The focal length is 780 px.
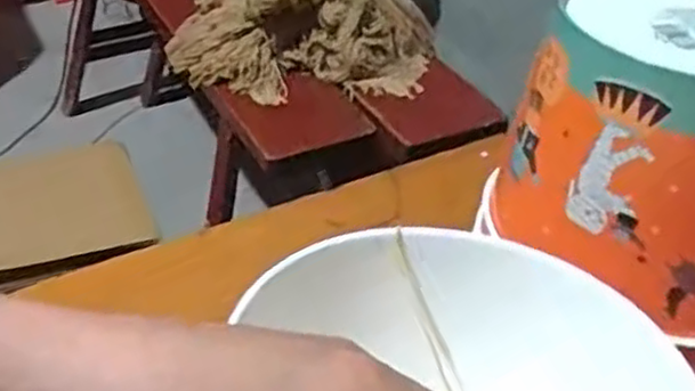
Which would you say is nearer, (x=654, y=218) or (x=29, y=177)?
(x=654, y=218)

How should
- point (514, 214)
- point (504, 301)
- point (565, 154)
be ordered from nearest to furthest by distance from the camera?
point (504, 301) → point (565, 154) → point (514, 214)

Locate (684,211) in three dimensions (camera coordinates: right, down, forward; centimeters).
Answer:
(14.7, 0.5, 37.1)

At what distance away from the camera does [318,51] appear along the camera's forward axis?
41.17 inches

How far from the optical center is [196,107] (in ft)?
6.128

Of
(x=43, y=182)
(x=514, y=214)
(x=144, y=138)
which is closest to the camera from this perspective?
(x=514, y=214)

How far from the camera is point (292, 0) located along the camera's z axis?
99.1 centimetres

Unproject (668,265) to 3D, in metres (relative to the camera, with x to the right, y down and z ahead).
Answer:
(0.144, 0.030, 0.386)

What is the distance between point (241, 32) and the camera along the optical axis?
1.011 m

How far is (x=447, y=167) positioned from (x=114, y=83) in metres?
1.297

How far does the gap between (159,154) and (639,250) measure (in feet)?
5.471

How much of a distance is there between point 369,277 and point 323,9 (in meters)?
0.729

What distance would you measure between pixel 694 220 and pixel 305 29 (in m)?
0.722

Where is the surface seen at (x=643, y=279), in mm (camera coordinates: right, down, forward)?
(135, 38, 393)

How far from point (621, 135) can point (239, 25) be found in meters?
0.719

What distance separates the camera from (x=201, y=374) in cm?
21.0

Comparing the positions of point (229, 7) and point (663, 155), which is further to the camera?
point (229, 7)

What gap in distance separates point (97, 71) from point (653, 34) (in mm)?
1504

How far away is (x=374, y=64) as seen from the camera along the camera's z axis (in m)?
1.059

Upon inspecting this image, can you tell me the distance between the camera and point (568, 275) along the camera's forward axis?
35.1 cm

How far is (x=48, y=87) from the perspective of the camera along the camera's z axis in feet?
5.314

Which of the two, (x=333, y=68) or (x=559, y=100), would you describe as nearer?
(x=559, y=100)

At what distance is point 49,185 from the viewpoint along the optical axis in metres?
0.976
